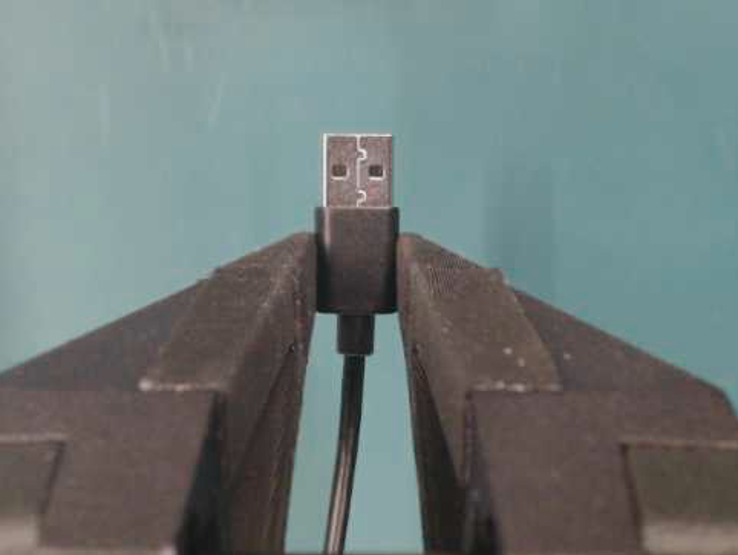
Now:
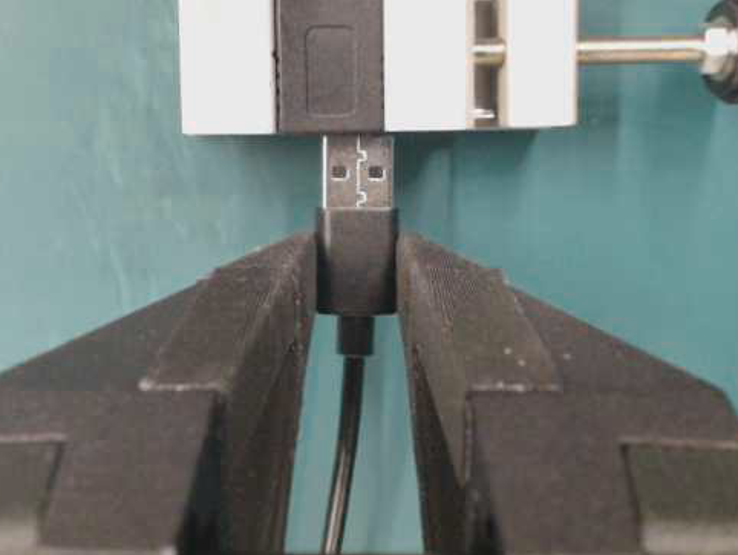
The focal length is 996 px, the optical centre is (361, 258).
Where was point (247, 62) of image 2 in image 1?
out of view
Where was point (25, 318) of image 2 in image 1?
[80, 75]
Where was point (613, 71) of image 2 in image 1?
out of view
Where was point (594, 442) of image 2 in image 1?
on the gripper
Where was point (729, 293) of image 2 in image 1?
[699, 47]
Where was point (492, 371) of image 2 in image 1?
on the gripper
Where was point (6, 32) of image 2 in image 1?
out of view
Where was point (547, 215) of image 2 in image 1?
out of view
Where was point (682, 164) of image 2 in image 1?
out of view
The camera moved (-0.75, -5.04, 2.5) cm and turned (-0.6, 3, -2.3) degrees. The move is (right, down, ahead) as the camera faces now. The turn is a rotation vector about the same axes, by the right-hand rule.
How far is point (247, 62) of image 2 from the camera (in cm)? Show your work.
Same point in image 1: out of view, so can't triangulate
Estimated depth ≈ 14.2 cm
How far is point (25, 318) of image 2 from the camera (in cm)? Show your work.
Same point in image 1: (80, 75)
Lens distortion: small
With the camera's turn undone = (80, 75) rotated by (0.6, -3, 2.3) degrees = (30, 49)
Parallax in y = 49 − 318 = -269 px
Pixels from centre = 49 − 258 = -209 px
Depth = (focal length × move down − pixels from centre × move ahead) ÷ parallax = (996 × (-5.04) − (-209) × 2.5) ÷ (-269) = (-5019.84 − (-522.5)) ÷ (-269) = -4497.34 ÷ (-269) = 16.7 cm
